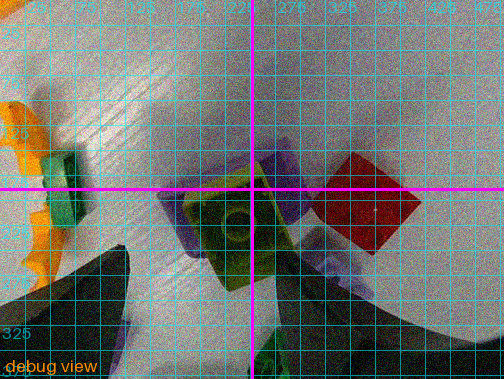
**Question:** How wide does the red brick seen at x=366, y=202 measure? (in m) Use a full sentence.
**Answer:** The real width of the red brick seen at x=366, y=202 is roughly 0.035 metres.

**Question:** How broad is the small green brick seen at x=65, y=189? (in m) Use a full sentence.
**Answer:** A gripper closing on the small green brick seen at x=65, y=189 needs an opening of about 0.017 metres.

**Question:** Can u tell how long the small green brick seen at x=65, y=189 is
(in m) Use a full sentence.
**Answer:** The estimate for the length of the small green brick seen at x=65, y=189 is 0.034 metres.

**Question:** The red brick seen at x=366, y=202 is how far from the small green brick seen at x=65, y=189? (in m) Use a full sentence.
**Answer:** As the crow flies, the small green brick seen at x=65, y=189 to the red brick seen at x=366, y=202 is 0.127 metres.

